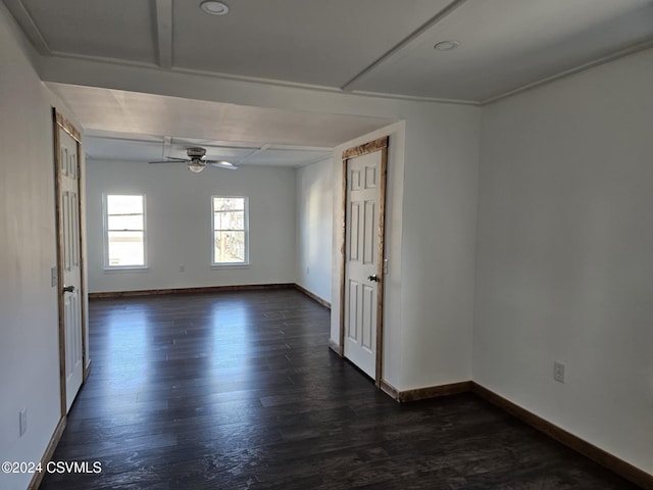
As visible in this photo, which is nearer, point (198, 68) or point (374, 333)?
point (198, 68)

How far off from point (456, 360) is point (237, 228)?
18.6 feet

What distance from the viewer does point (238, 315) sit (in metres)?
6.17

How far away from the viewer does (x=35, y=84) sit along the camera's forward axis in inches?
92.0

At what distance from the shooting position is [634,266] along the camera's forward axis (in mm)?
2361

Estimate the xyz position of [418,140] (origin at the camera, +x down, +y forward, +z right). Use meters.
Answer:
(-0.82, 3.32, 0.73)

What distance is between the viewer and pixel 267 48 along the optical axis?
2.30m

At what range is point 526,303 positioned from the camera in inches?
120

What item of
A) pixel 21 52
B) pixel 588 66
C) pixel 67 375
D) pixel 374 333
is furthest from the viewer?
pixel 374 333

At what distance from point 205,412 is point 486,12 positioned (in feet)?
10.0

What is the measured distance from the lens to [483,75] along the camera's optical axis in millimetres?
2701

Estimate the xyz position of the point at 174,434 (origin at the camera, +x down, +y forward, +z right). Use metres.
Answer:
(1.27, 2.84, -1.02)

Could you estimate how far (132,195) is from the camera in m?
7.58

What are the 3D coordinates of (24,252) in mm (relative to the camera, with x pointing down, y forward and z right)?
(38, 2127, -1515)

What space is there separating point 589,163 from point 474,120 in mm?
1073

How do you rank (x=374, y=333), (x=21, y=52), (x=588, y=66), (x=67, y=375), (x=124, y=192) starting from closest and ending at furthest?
(x=21, y=52)
(x=588, y=66)
(x=67, y=375)
(x=374, y=333)
(x=124, y=192)

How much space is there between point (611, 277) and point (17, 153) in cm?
325

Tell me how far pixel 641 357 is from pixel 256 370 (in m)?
2.98

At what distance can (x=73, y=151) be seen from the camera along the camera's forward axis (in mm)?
3414

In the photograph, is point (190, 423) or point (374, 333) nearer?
point (190, 423)

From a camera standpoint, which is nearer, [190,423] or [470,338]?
[190,423]

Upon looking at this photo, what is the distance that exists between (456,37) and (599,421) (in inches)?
93.5

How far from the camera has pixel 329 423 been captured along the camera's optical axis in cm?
302
